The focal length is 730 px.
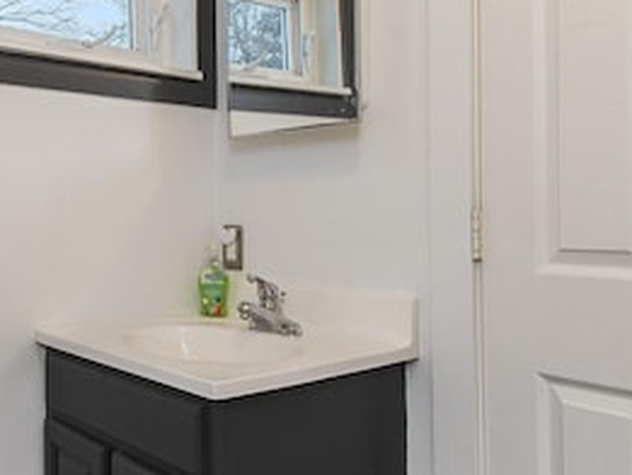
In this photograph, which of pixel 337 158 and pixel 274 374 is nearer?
pixel 274 374

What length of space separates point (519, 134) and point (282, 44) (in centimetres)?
62

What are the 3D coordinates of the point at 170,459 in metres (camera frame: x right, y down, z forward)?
(-0.26, 0.39, 1.27)

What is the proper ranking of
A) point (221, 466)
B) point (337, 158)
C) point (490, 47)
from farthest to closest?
point (337, 158)
point (490, 47)
point (221, 466)

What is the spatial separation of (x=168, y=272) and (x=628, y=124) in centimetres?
109

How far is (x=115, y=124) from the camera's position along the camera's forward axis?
172 centimetres

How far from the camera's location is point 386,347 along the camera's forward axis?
59.3 inches

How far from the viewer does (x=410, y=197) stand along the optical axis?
61.0 inches

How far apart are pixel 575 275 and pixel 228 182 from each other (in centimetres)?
91

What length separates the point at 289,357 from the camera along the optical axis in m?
1.45

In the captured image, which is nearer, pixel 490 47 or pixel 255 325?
pixel 490 47

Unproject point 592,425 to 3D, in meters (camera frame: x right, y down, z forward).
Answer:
(0.44, 0.31, 1.34)

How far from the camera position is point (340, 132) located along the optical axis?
1.66 m

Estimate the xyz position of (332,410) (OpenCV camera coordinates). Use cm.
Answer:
(2, 32, 139)

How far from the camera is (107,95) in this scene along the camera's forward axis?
170 centimetres

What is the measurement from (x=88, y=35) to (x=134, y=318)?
71 centimetres

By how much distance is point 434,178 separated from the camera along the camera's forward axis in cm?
150

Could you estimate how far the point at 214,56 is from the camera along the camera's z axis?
1.92 metres

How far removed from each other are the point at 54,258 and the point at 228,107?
0.61 meters

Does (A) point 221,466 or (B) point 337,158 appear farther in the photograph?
(B) point 337,158

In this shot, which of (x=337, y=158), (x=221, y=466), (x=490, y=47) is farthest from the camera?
(x=337, y=158)

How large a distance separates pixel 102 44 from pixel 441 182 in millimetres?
884

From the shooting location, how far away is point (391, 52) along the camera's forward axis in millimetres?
1566
